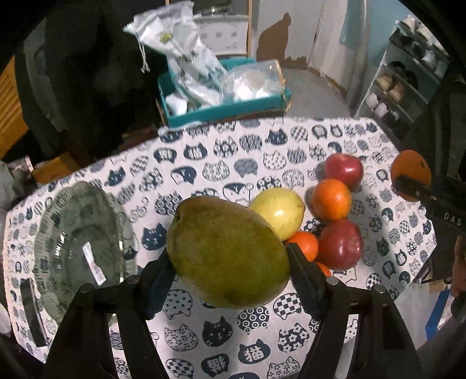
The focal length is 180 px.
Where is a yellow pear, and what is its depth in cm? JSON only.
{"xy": [278, 211], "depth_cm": 19.6}
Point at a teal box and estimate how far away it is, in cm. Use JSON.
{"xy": [224, 108], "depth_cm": 39.2}
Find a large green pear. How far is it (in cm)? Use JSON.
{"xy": [227, 251], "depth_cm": 8.1}
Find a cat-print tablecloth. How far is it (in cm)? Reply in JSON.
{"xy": [221, 329], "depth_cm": 16.6}
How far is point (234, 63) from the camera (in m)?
0.520
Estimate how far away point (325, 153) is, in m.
0.320
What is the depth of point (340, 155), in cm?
25.3
